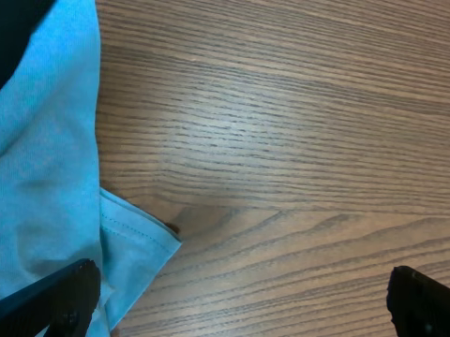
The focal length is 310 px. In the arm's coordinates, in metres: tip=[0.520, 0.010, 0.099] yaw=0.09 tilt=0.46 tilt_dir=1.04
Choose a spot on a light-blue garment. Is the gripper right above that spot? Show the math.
Light-blue garment: pixel (48, 220)
Where the gripper would land: (199, 207)
Offset right in the image ≈ -0.082 m
Offset up in the image ≈ -0.001 m
Image right, in the arm's axes = (cos(yaw), sin(yaw)) = (cos(0.09), sin(0.09)) = (0.996, 0.090)
Image up, in the arm's axes = (-sin(yaw), cos(yaw)) = (-0.090, 0.996)
Move = offset right * image right + offset up * image up = -0.082 * (0.996, 0.090) + (-0.001) * (-0.090, 0.996) = (-0.082, -0.008) m
Goal = tip + move = (0.520, 0.010) + (-0.082, -0.008) = (0.438, 0.002) m
Distance to move = sqrt((-0.082)^2 + (-0.008)^2) = 0.082 m
Lined up (within 0.02 m)? 0.082 >= 0.02, so no
